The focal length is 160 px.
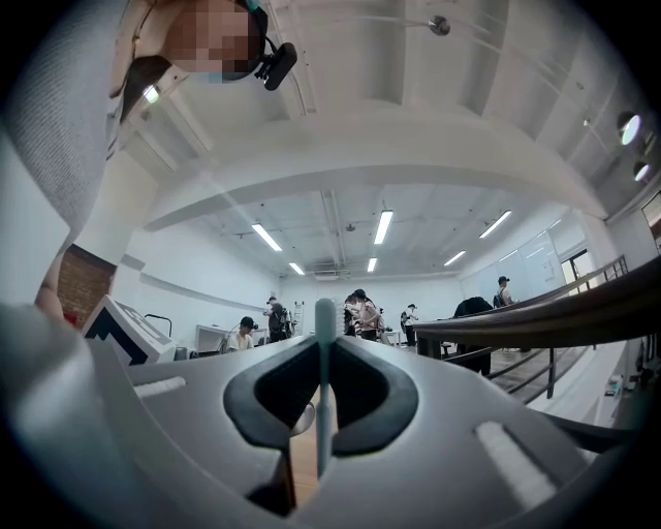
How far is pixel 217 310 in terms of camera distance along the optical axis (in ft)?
10.52

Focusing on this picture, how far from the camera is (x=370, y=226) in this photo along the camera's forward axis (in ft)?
12.92

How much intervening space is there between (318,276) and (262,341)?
2.89 meters

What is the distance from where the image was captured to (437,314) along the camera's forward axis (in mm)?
4210

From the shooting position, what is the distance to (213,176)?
51.36 inches

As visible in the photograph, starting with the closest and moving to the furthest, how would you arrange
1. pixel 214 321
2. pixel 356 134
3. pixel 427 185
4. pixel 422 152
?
pixel 422 152 → pixel 356 134 → pixel 427 185 → pixel 214 321

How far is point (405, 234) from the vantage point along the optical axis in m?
4.09

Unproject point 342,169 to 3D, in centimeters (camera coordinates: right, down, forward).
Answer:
(9.4, -66.9, 104.1)

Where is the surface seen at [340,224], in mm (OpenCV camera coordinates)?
(269, -914, 3807)

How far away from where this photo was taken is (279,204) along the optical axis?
10.099 ft

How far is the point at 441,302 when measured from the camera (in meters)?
4.31

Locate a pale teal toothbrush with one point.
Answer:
[322, 383]

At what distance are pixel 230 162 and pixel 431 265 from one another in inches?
229.17

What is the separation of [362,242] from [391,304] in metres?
2.22

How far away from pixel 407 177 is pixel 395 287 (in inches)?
172.72

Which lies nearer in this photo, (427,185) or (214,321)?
(427,185)

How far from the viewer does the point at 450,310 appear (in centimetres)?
413.4

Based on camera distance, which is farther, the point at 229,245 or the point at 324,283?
the point at 324,283
